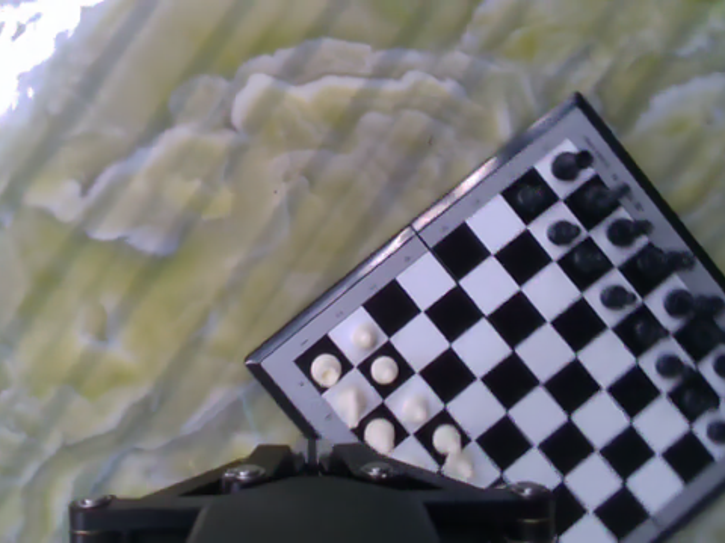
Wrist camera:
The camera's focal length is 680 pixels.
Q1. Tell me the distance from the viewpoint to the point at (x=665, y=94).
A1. 37.5cm

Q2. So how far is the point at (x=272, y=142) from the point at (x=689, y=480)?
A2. 27.9cm

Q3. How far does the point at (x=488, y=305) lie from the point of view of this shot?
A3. 35.3cm

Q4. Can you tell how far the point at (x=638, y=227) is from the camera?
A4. 35.6cm

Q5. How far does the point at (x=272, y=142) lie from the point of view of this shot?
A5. 35.7cm

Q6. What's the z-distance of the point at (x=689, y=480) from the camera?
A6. 36.5cm

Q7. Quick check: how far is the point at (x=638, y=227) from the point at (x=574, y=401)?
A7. 9.5cm

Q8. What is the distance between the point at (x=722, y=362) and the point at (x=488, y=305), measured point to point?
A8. 12.4cm

